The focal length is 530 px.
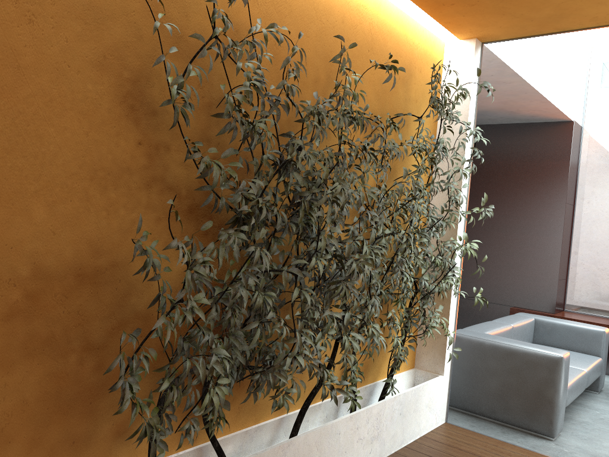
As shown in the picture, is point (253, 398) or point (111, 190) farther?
point (253, 398)

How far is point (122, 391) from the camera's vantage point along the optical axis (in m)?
1.64

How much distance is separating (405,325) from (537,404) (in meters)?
1.36

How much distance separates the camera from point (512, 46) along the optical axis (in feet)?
15.3

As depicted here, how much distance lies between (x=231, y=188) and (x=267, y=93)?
61 centimetres

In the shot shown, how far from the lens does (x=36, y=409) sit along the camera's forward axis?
1.90 m

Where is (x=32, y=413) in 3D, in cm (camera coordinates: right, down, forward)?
(-97, 66, 188)

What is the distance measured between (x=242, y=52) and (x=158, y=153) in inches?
22.7

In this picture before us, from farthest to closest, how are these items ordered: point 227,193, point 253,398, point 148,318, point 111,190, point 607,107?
point 607,107, point 253,398, point 227,193, point 148,318, point 111,190

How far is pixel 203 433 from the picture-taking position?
253 cm

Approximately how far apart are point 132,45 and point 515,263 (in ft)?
19.7

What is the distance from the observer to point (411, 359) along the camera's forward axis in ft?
13.7

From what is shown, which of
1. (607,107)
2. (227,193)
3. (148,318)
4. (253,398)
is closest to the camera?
(148,318)

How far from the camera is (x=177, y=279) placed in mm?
2333

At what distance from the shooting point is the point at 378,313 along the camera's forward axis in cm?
296

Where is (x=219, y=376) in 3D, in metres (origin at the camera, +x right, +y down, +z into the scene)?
(-0.39, 0.67, 2.40)

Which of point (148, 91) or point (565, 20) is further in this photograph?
point (565, 20)

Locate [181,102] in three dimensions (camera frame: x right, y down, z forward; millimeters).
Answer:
(-531, -544, 2269)

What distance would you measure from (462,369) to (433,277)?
1146mm

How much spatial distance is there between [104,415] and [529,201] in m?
6.06

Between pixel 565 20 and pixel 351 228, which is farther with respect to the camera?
pixel 565 20

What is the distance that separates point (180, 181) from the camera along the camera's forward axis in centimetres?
230

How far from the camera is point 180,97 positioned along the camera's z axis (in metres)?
2.26
